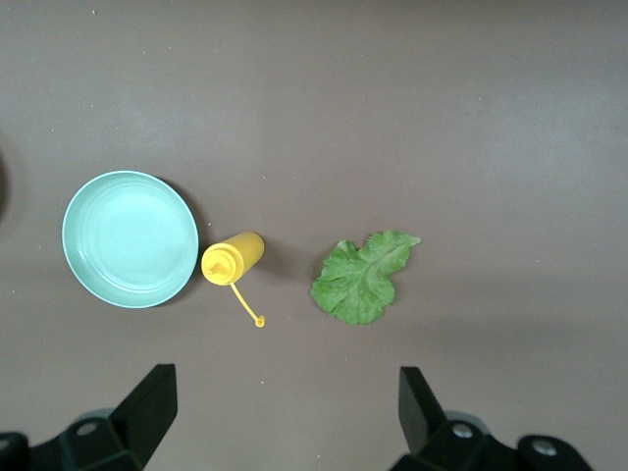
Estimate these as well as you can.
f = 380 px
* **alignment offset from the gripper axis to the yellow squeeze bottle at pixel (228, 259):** 8.1 cm to the left / 0.8 cm up.
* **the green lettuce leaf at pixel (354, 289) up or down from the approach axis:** Down.
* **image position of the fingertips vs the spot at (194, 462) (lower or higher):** Higher.
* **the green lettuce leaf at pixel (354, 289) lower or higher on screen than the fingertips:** Higher.
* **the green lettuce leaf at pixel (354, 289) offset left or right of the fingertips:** 6.9 cm to the right.
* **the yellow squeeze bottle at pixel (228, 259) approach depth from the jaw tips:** 24.5 cm.
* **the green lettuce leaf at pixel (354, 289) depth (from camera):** 54.9 cm.
